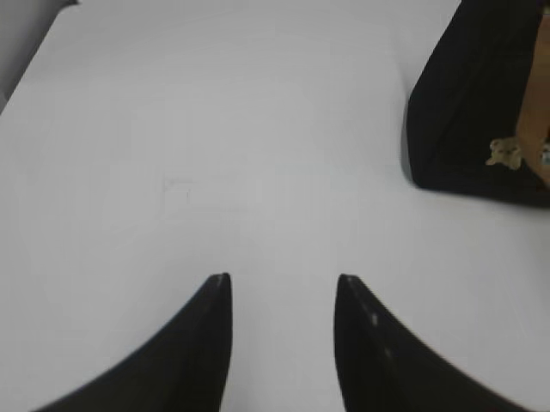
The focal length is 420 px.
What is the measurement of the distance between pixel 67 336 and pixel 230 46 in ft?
1.470

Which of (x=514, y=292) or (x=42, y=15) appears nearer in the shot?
(x=514, y=292)

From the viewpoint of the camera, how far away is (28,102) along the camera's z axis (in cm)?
54.4

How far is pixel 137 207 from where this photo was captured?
1.424 ft

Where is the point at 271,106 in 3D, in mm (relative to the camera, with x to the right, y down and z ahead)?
(-8, -113, 541)

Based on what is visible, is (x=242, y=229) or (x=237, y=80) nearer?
(x=242, y=229)

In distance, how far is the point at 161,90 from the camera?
1.835ft

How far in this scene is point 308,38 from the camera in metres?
0.646

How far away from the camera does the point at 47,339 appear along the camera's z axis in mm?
350

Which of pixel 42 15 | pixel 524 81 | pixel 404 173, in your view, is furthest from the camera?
pixel 42 15

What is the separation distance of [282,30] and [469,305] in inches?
19.05

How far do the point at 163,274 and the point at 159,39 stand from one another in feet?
1.326

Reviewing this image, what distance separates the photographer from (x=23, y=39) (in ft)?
2.033

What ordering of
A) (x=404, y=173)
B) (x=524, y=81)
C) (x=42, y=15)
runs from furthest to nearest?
(x=42, y=15) > (x=404, y=173) > (x=524, y=81)

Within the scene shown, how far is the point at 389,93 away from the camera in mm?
557

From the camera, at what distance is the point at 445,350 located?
0.346 m

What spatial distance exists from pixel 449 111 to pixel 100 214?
352 millimetres

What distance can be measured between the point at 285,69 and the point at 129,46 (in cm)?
23.7

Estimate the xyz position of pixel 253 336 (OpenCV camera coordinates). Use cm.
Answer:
(-1.9, 11.8, 34.9)

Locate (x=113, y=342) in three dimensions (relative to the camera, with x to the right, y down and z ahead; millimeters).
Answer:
(-135, 121, 348)

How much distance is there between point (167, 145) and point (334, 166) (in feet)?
0.642

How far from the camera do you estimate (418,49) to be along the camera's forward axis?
2.053 ft

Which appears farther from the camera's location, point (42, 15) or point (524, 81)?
point (42, 15)
